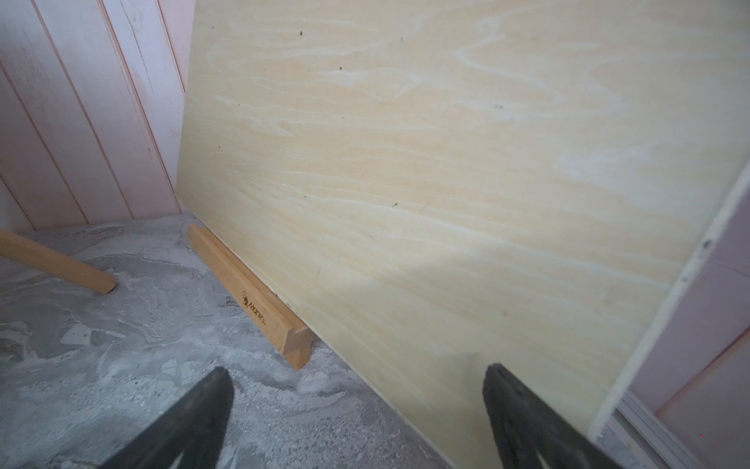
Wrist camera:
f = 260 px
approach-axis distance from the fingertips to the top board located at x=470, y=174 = 49 mm
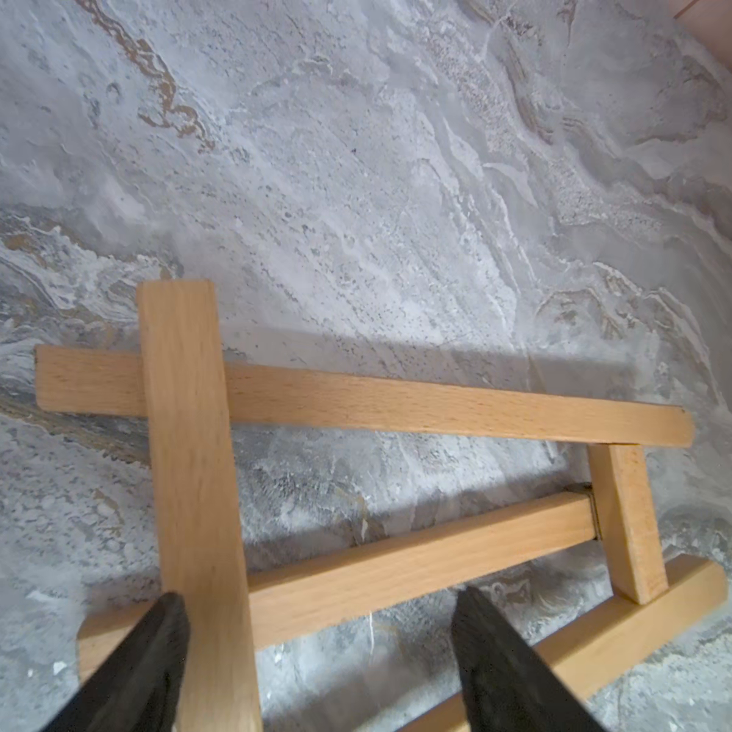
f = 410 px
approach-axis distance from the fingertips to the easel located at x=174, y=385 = 35 mm
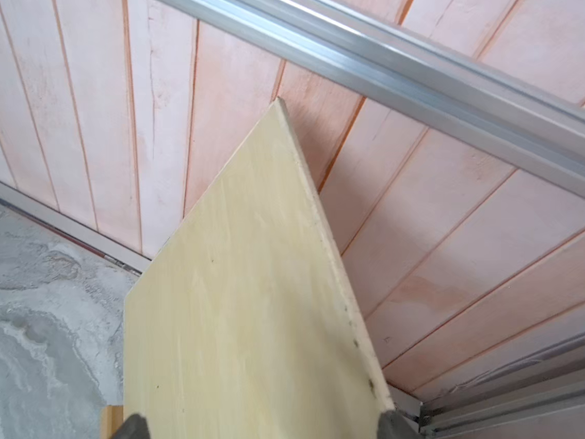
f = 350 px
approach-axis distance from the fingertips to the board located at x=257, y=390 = 78 mm
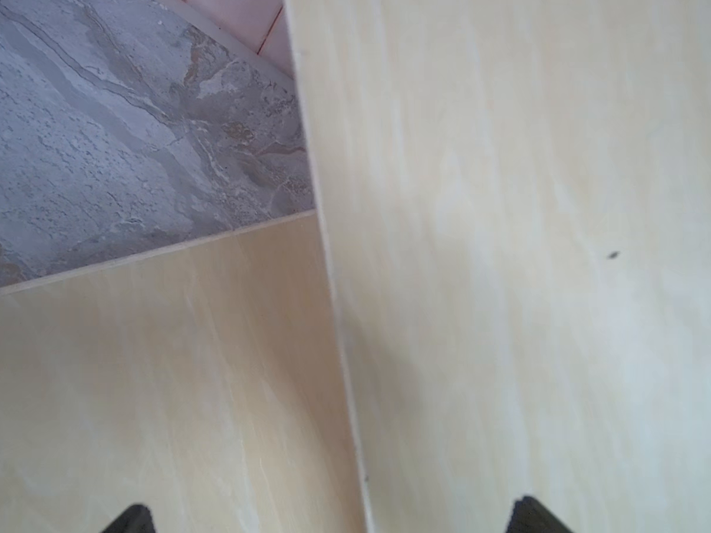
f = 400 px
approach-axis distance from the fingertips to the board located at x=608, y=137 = 53 mm
